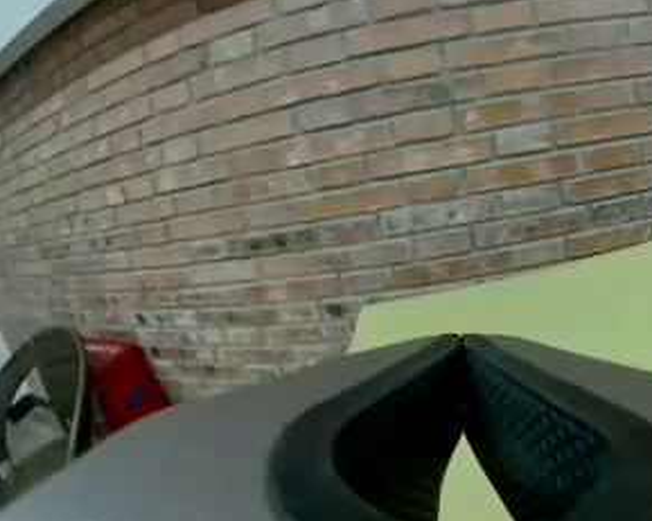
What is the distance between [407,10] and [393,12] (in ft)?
0.085

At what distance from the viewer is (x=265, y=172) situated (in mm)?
731

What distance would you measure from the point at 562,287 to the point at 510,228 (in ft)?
0.825

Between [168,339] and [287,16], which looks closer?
[287,16]

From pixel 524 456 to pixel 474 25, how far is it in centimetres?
63.3

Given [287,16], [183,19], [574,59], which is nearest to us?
[574,59]

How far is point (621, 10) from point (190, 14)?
897mm

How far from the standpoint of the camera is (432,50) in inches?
20.04

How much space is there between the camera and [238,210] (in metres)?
0.795

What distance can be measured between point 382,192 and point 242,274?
40.2 cm

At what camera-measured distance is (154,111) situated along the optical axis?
0.777 meters

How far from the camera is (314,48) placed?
1.920 ft

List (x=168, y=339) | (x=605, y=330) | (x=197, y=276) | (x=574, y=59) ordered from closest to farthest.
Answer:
(x=605, y=330)
(x=574, y=59)
(x=197, y=276)
(x=168, y=339)

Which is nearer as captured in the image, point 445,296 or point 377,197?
point 445,296

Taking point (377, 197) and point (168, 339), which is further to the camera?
point (168, 339)

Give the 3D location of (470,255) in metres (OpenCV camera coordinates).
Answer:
(0.286, -0.001, 0.653)

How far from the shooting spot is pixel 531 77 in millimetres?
462

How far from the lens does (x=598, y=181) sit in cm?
49.4

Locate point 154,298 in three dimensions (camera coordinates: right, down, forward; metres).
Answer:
(-0.489, 0.120, 1.028)

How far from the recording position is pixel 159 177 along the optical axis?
844 mm

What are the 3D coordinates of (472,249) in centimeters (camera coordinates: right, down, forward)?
(28.8, -1.4, 64.5)

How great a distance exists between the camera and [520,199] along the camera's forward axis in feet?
1.863

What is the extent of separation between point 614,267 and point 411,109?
17.39 inches
